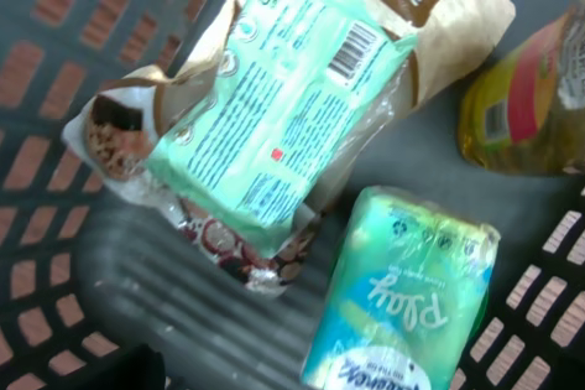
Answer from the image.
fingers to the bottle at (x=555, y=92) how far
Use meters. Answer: 0.107 m.
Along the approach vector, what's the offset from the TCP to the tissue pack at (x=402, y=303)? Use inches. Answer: 1.2 in.
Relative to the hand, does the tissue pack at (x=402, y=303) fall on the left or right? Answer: Right.
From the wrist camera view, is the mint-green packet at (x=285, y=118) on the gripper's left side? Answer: Yes.
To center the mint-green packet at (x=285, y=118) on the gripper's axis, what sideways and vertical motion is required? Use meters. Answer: Left: 0.029 m, up: 0.033 m.
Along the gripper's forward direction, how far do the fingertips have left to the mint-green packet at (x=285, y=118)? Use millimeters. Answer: 122 mm.
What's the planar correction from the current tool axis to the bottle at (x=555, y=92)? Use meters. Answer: Right: 0.067 m, up: 0.054 m.
